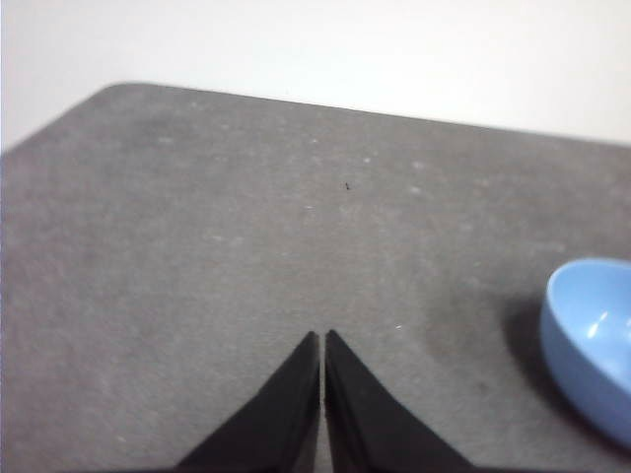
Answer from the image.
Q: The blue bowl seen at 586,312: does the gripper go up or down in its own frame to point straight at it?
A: down
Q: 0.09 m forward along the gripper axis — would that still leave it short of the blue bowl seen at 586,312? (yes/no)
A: yes
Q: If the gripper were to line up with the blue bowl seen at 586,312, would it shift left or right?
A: right
